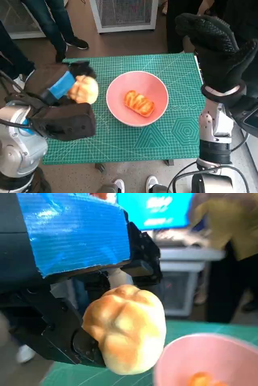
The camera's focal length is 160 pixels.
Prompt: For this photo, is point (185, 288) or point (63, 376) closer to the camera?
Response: Point (63, 376)

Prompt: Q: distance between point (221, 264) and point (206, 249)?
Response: About 16.8cm

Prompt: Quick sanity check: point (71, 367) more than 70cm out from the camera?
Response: No

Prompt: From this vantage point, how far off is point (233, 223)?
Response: About 89.8cm

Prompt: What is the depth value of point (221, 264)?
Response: About 109.0cm

